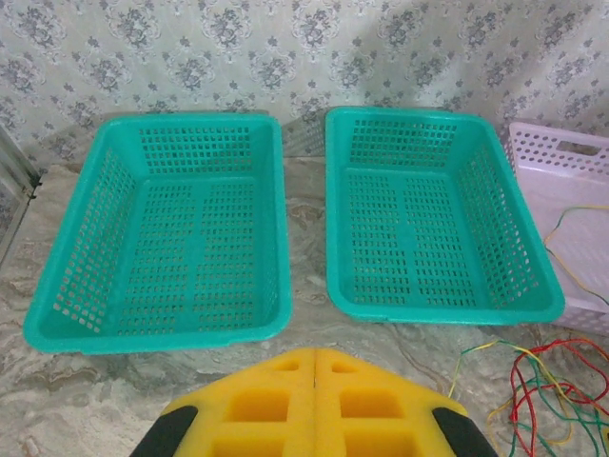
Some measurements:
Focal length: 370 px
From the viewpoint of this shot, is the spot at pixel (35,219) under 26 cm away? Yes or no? no
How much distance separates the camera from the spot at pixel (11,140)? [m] The depth is 0.583 m.
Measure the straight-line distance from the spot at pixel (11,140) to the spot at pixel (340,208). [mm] Approximately 531 mm.
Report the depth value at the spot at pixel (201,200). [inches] It's 23.4 in away.
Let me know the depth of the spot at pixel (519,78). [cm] It's roughly 58.2 cm from the lens.
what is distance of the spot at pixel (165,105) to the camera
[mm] Estimated at 563 mm.
